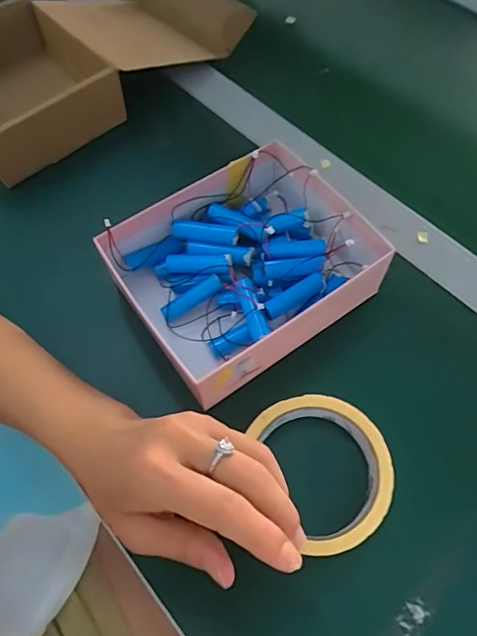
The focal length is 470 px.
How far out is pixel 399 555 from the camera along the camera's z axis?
0.281 m

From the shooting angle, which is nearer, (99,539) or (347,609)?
(347,609)

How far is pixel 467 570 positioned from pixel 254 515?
0.525ft

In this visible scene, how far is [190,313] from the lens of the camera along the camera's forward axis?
351 millimetres

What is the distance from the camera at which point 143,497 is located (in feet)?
0.722

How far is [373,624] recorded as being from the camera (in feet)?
0.874

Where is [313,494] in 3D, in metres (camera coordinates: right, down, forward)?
(0.052, 0.122, 0.323)

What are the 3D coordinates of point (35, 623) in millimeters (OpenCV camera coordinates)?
(-154, 231, 353)

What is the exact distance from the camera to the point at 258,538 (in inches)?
7.95

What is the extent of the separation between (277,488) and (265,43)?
21.65 inches

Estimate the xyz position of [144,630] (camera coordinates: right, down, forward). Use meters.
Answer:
(-0.083, 0.276, 0.412)

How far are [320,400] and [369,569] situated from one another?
0.338 ft

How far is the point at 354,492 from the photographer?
318 millimetres

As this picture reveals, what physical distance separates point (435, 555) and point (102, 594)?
11.30 inches

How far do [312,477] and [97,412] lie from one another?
15.4cm

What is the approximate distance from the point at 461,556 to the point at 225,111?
1.428ft

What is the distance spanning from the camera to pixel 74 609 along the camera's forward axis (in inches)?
15.65

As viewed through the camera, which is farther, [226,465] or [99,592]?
[99,592]

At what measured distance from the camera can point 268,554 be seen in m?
0.201

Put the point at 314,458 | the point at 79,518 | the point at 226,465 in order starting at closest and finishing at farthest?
the point at 226,465 → the point at 314,458 → the point at 79,518

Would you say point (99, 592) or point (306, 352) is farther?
point (99, 592)

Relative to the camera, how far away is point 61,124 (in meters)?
0.458

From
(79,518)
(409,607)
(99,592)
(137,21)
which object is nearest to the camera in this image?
(409,607)
